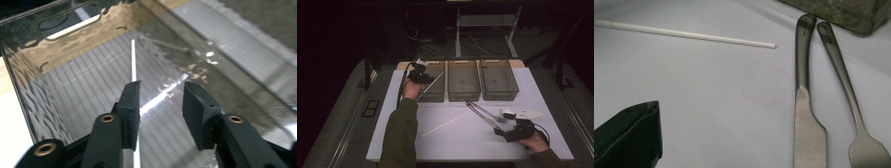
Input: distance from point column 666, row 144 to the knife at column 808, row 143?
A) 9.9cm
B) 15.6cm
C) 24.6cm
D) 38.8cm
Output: A) 9.9cm
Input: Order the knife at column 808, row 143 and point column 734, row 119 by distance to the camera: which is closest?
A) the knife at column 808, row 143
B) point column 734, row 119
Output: A) the knife at column 808, row 143
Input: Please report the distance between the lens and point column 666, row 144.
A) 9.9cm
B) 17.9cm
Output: B) 17.9cm
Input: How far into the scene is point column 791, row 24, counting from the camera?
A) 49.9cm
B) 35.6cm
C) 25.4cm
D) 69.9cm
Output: C) 25.4cm
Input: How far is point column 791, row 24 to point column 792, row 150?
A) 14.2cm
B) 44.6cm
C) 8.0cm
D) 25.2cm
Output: A) 14.2cm
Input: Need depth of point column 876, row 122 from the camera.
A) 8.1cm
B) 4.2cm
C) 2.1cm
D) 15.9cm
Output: D) 15.9cm
